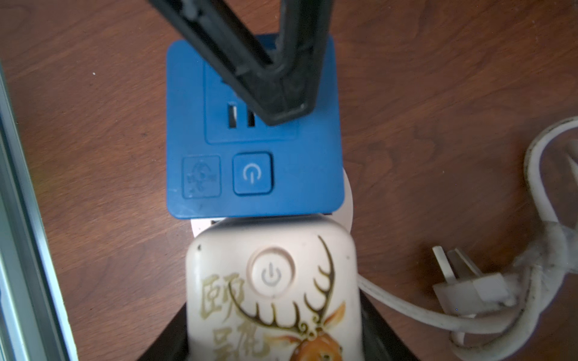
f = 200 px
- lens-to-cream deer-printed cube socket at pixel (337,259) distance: 0.062 m
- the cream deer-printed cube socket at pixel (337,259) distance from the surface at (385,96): 0.131 m
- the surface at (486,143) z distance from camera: 0.145 m
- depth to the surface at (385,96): 0.148 m
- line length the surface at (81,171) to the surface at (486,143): 0.300 m
